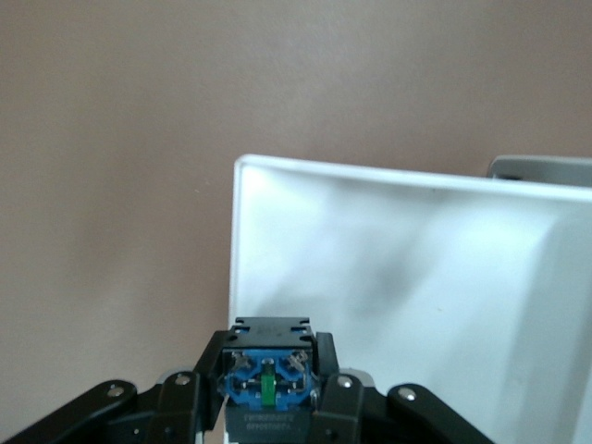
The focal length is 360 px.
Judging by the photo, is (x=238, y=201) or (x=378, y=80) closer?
(x=238, y=201)

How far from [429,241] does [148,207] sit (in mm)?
225

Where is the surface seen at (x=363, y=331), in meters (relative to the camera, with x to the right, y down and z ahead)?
(0.044, 0.074, 0.246)

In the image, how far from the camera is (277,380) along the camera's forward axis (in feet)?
0.432

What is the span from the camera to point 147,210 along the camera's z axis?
0.996 ft

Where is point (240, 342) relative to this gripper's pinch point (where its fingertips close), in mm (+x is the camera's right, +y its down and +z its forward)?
(-11, -14, -28)

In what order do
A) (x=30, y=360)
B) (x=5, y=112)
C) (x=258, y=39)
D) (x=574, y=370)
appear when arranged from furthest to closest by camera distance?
1. (x=30, y=360)
2. (x=5, y=112)
3. (x=258, y=39)
4. (x=574, y=370)

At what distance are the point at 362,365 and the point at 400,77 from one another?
21.3cm

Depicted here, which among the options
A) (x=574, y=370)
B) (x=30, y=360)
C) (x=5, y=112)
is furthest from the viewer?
(x=30, y=360)

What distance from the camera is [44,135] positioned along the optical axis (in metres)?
0.296

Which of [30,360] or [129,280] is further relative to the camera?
[30,360]

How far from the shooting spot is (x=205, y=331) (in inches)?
12.77

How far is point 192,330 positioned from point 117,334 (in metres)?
0.074

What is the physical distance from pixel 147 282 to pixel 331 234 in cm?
18.3

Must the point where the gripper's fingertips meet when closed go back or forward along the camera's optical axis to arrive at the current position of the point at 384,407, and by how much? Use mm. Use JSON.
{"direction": "back", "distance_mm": 55}

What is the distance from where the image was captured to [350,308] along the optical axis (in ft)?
0.802

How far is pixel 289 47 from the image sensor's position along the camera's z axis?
0.269 m

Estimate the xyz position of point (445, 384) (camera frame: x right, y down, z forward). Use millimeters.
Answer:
(101, 111, 245)

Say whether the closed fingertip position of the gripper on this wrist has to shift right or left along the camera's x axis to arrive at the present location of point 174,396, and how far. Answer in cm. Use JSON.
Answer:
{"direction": "left", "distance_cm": 2.7}

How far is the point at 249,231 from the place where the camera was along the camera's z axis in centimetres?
23.3

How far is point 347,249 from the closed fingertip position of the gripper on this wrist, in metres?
0.095

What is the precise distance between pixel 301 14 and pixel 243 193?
145mm

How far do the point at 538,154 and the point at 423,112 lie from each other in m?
0.095

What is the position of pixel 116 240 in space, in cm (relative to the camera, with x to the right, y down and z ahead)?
(-16.0, 1.5, 31.2)

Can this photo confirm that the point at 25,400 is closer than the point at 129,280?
No

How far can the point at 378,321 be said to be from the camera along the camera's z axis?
24.4cm

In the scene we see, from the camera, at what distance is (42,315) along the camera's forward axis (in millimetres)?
333
